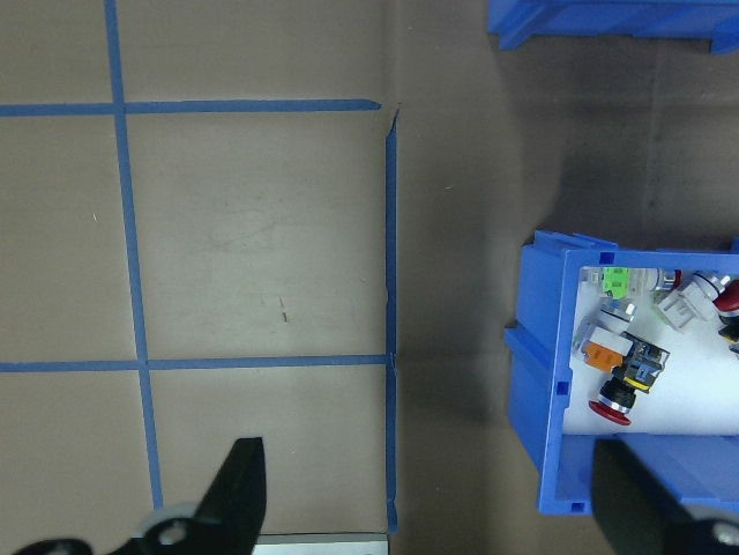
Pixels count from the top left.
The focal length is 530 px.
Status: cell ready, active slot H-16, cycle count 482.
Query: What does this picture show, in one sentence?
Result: A gripper's view looks down on a tan surface marked with a grid of tape, with a bin of small push-button-like components on the right.
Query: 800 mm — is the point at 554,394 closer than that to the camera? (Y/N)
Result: Y
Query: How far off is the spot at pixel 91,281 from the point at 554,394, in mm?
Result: around 418 mm
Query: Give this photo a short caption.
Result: Bin of parts beside taped grid
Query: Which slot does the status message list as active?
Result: H-16
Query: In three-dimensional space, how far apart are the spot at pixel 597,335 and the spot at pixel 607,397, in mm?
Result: around 60 mm
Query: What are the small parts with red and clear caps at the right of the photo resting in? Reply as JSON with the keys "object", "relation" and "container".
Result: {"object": "small parts with red and clear caps", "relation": "in", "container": "blue bin"}
